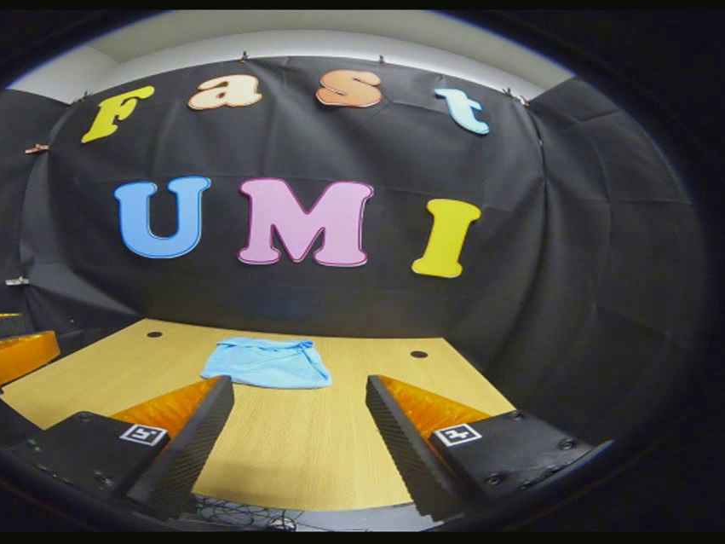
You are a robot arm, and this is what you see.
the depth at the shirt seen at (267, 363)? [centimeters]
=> roughly 63.1 cm
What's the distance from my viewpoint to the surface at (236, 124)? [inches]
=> roughly 20.5 in
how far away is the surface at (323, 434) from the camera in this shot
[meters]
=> roughly 0.389 m
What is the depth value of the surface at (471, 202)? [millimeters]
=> roughly 732 mm
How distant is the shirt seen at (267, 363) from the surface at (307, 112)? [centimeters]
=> roughly 79.9 cm
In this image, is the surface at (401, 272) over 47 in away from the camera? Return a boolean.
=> false
